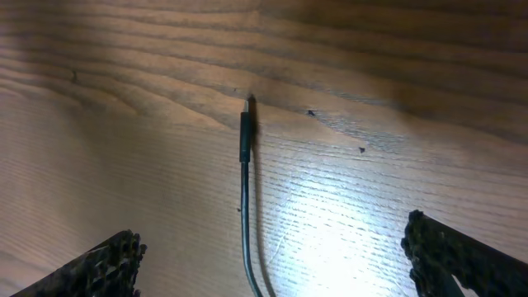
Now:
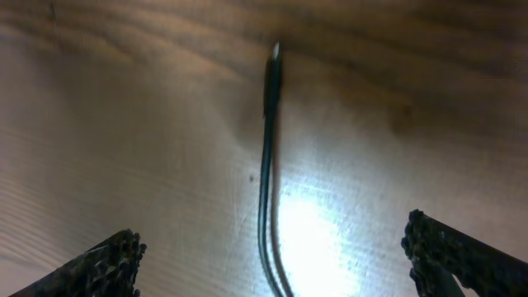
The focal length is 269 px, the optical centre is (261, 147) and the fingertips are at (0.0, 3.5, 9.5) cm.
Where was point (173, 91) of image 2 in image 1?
[169, 136]
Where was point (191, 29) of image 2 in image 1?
[180, 86]
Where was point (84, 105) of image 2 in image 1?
[102, 148]
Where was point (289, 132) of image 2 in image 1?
[266, 170]
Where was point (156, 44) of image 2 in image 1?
[154, 99]
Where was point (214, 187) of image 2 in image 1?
[209, 216]
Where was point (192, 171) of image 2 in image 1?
[190, 202]
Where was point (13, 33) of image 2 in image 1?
[48, 93]
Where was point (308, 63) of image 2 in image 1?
[277, 112]
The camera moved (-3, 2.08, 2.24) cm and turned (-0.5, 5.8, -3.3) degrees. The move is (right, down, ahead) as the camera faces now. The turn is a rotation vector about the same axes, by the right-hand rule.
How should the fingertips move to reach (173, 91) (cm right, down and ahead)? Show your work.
In image 1: (169, 136)
Lens distortion: small
Without the rotation = (169, 136) rotated by (0.5, -5.8, 3.3) degrees = (138, 127)
Shift in y = 127 - 91 = 36 px
Pixels from centre = 127 - 147 = -20 px
Depth = (focal length * move down - pixels from centre * move ahead) / shift = (269 * 2.08 - (-20) * 2.24) / 36 = (559.52 - (-44.8)) / 36 = 604.32 / 36 = 16.8 cm
Right of the camera = (x - centre x) * depth / focal length = (173 - 261) * 16.8 / 269 = -5.5 cm
Down from the camera = (y - centre y) * depth / focal length = (91 - 147) * 16.8 / 269 = -3.5 cm
From the fingertips = (right, down, depth) - fingertips = (-5.5, -3.5, 16.8) - (0.0, 3.5, 9.5) = (-5.5, -7.0, 7.3) cm
If I closed now, would that point be between the fingertips? no
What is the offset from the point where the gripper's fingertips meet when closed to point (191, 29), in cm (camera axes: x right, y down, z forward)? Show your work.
In image 1: (180, 86)
Lens distortion: small
Without the rotation = (180, 86) rotated by (0.5, -5.8, 3.3) degrees = (153, 76)
Shift in y = 76 - 29 = 47 px
Pixels from centre = 76 - 147 = -71 px
Depth = (focal length * move down - pixels from centre * move ahead) / shift = (269 * 2.08 - (-71) * 2.24) / 47 = (559.52 - (-159.04)) / 47 = 718.56 / 47 = 15.3 cm
Right of the camera = (x - centre x) * depth / focal length = (191 - 261) * 15.3 / 269 = -4.0 cm
Down from the camera = (y - centre y) * depth / focal length = (29 - 147) * 15.3 / 269 = -6.7 cm
From the fingertips = (right, down, depth) - fingertips = (-4.0, -6.7, 15.3) - (0.0, 3.5, 9.5) = (-4.0, -10.2, 5.8) cm
If I closed now, would that point be between the fingertips? no
